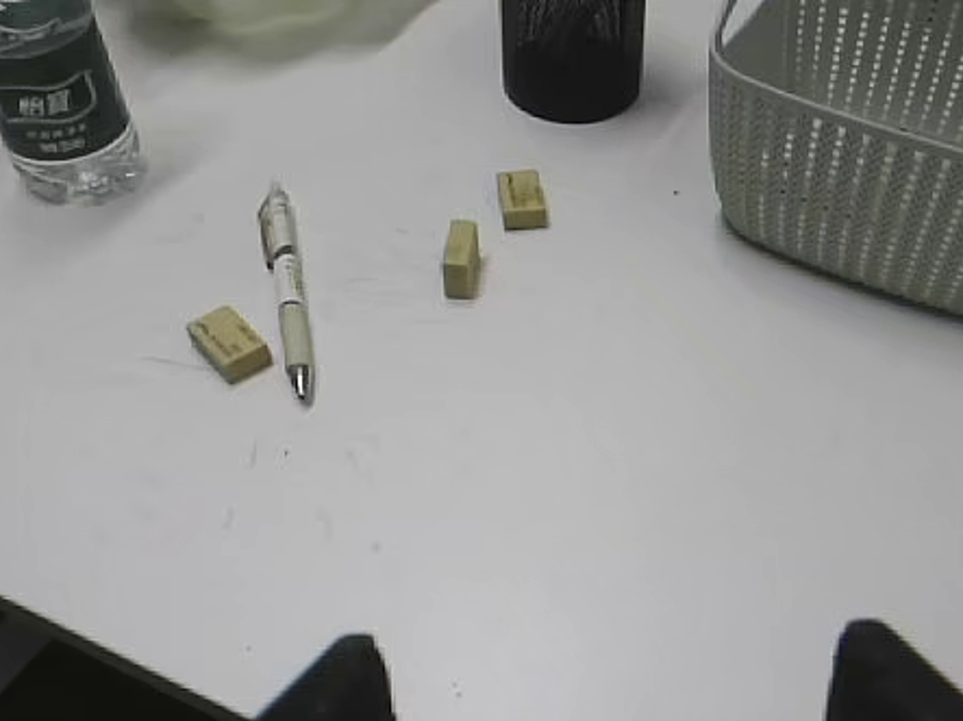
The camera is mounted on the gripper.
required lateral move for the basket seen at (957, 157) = right
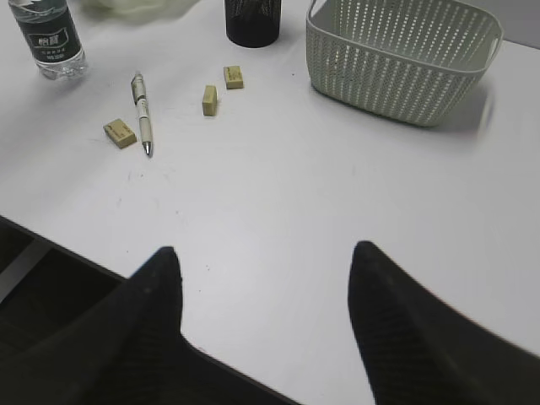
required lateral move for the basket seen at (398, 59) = right
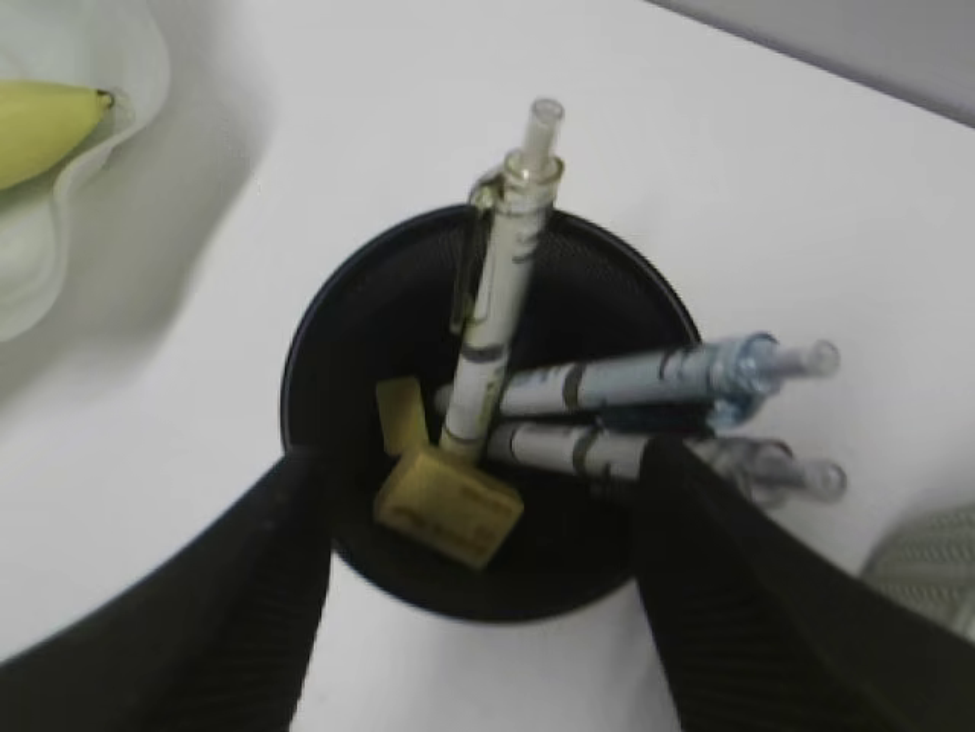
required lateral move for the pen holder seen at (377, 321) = left
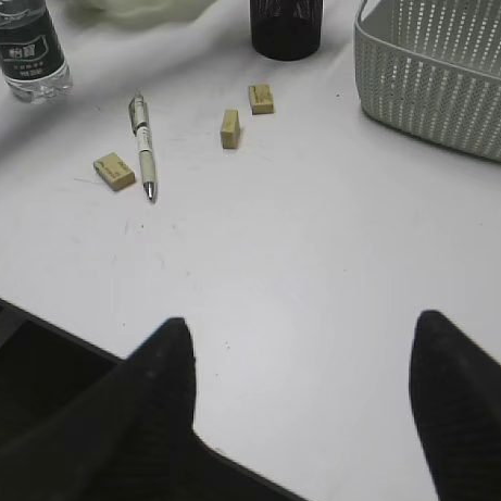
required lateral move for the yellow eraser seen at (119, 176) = left
